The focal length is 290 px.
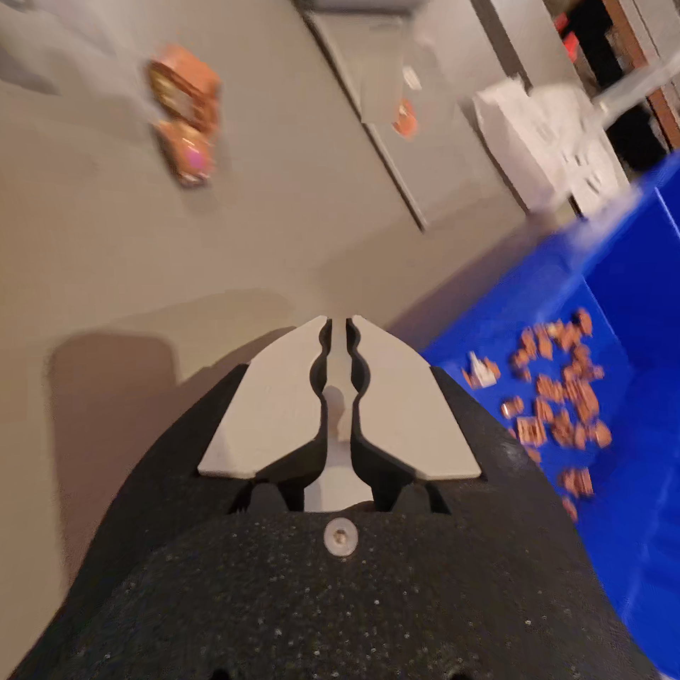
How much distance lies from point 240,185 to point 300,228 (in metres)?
0.044

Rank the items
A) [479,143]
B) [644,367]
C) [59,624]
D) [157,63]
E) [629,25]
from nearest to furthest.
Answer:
[59,624] → [157,63] → [479,143] → [644,367] → [629,25]

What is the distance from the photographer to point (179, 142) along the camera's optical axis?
142 millimetres

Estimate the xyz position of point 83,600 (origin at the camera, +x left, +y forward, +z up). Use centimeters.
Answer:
(4.1, 4.5, -4.1)

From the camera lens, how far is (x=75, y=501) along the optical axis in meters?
0.123

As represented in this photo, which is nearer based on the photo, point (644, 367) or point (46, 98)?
point (46, 98)

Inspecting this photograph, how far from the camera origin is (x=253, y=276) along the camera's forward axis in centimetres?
17.2

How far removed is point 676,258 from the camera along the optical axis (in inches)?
10.00

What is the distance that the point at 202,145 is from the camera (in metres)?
0.146

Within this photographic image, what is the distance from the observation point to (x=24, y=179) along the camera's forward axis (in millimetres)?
135

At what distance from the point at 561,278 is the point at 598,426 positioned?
9.20 inches

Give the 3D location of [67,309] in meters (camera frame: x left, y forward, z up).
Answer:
(0.127, 0.133, 0.014)

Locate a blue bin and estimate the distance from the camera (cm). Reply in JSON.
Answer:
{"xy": [625, 257], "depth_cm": 28.0}

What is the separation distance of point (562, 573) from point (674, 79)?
1937 millimetres

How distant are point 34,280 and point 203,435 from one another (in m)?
0.131

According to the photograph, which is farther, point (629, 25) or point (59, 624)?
point (629, 25)

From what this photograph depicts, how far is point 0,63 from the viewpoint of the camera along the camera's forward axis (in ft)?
0.457

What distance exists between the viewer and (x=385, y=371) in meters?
0.093
